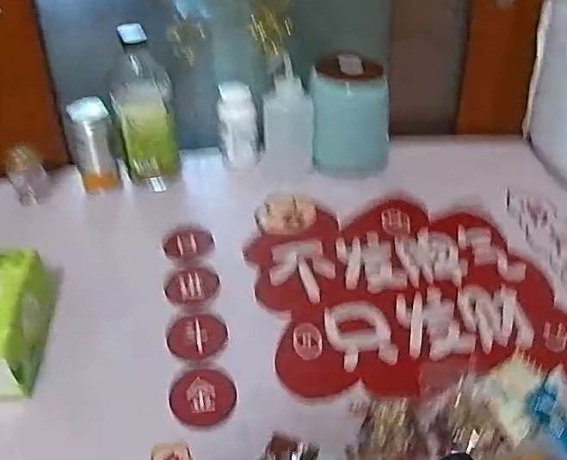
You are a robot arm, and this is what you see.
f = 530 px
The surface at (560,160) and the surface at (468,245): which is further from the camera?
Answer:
The surface at (560,160).
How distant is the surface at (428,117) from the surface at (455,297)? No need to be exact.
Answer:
383 mm.
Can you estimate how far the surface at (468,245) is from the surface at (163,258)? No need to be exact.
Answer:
333 mm.
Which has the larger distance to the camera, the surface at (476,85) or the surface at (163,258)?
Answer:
The surface at (476,85).
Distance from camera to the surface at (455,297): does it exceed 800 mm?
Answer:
No.
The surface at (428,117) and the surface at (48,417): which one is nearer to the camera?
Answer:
The surface at (48,417).
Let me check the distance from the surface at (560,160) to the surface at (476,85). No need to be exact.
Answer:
171 mm.
